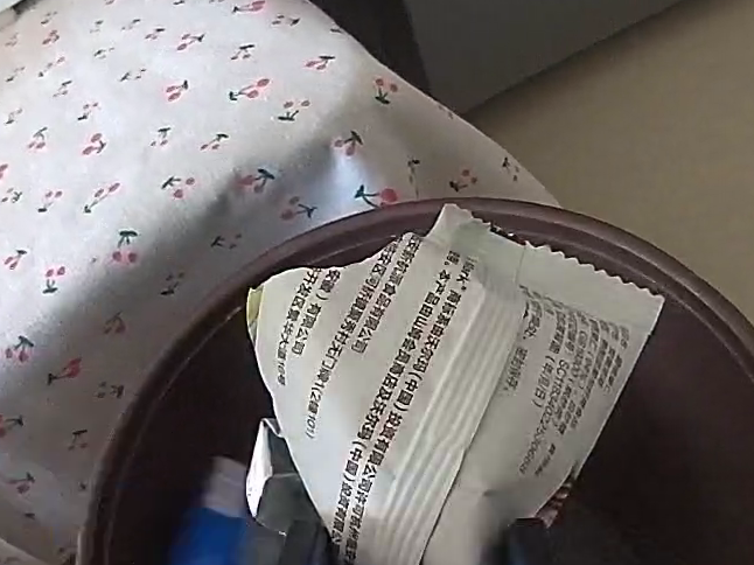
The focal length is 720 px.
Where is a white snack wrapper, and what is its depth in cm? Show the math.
Location: (449, 376)
Edges: (264, 380), (563, 485)
Size in pixels = √((563 - 264)² + (485 - 380)²) = 317 px
Real size ≈ 5.4 cm
Depth = focal length × real size / size in pixels = 720 × 5.4 / 317 = 12.3 cm
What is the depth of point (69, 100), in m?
0.32
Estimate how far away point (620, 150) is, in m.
0.61
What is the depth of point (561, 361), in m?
0.12
